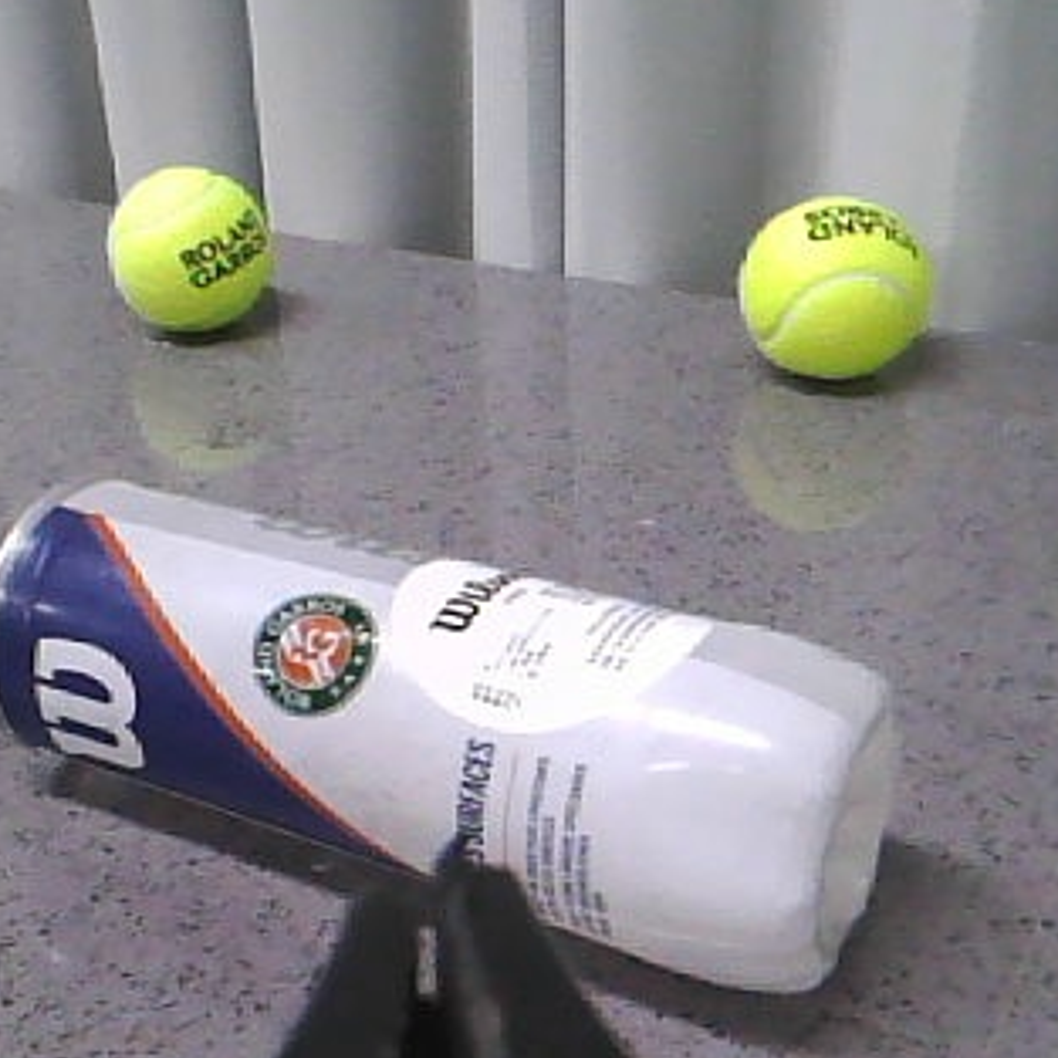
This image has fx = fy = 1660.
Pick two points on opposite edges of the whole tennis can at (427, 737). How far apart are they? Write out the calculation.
Actual size: about 6.9 cm
Opposite edges: (388, 856), (485, 564)
Size in the image = sqrt((485 - 388)^2 + (856 - 564)^2) = 308 px
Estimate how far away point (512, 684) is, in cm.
35.0
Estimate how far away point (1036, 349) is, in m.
0.65
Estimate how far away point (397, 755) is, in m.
0.36
